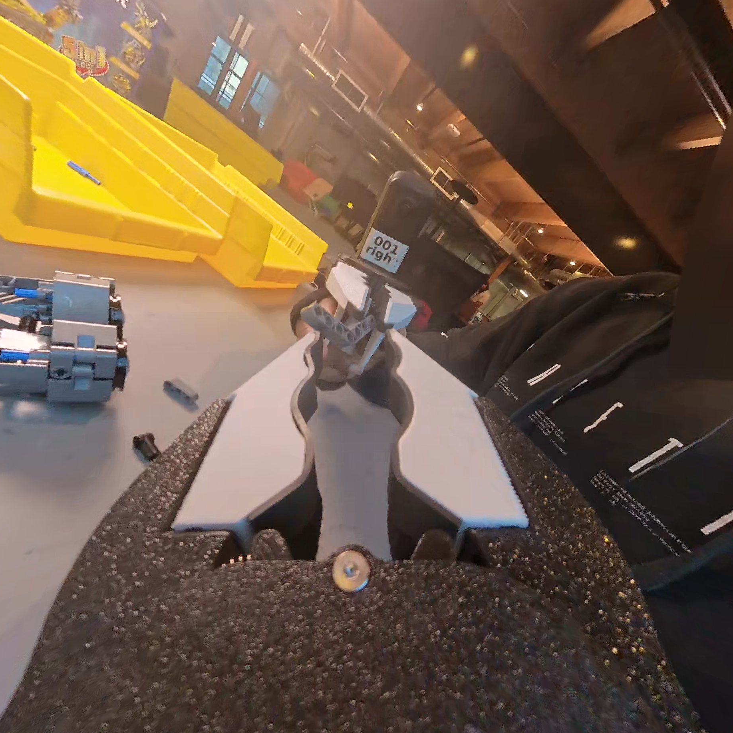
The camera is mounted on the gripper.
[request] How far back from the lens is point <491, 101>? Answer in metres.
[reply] 3.310 m.
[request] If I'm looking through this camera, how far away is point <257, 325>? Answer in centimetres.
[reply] 39.3 cm.
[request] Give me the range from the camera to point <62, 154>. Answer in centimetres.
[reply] 41.1 cm.
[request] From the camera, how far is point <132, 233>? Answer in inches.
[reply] 11.4 in.
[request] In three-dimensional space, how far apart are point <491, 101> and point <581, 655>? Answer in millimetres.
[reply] 4448 mm.
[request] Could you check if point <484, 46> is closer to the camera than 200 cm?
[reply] No.
